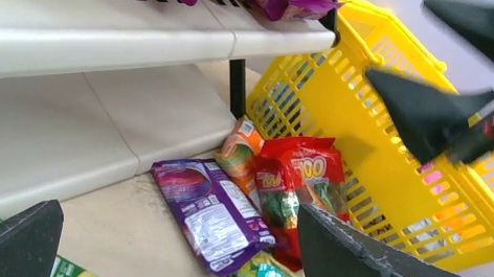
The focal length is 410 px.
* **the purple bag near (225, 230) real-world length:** 15.3 centimeters.
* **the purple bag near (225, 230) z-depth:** 48.8 centimeters.
